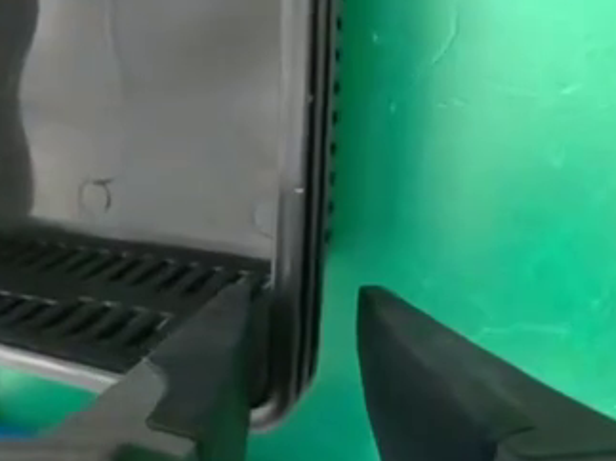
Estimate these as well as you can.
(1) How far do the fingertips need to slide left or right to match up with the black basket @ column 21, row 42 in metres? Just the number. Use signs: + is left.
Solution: 0.078
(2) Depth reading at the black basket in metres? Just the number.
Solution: 0.180
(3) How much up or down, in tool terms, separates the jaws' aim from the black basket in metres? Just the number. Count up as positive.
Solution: 0.040
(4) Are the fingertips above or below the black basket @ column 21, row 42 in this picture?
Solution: below
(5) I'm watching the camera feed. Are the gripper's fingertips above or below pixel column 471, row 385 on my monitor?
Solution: above
